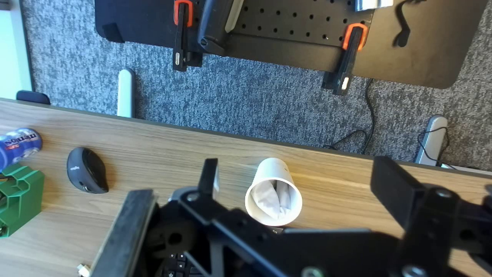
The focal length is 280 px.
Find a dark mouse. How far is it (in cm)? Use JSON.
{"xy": [86, 168], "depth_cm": 54.5}
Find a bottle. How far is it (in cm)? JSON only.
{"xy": [21, 142], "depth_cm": 53.6}
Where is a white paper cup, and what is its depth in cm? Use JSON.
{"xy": [272, 170], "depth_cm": 47.2}
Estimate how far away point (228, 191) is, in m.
0.572
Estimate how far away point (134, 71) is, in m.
1.263
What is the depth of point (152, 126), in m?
0.542
